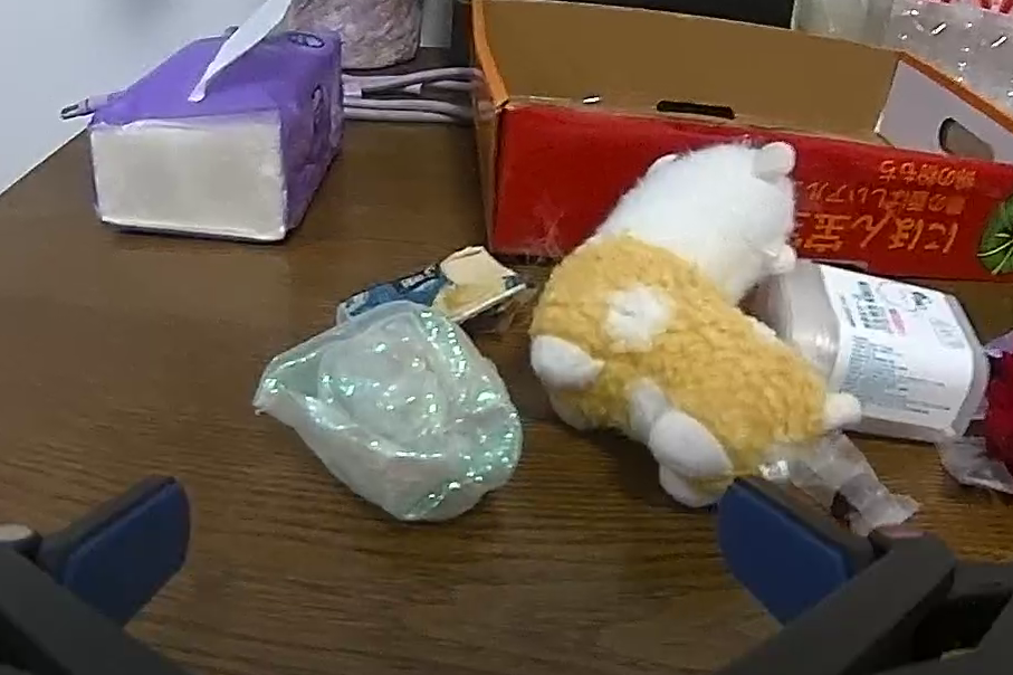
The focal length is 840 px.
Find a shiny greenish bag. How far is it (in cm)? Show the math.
Position in the image: (397, 411)
Edges: (319, 334), (496, 488)
Size in the image = sqrt((496 - 319)^2 + (488 - 334)^2) = 235 px
Actual size ≈ 6.9 cm
Depth = focal length * actual size / size in the image = 840 * 6.9 / 235 = 24.7 cm
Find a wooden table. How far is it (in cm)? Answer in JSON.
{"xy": [18, 379], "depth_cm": 29.9}
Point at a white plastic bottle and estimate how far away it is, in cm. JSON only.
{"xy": [901, 360], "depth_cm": 26.1}
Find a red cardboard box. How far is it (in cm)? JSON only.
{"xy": [875, 229], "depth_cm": 37.2}
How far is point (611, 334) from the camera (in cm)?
25.2
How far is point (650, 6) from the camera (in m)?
0.589
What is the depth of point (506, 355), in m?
0.325
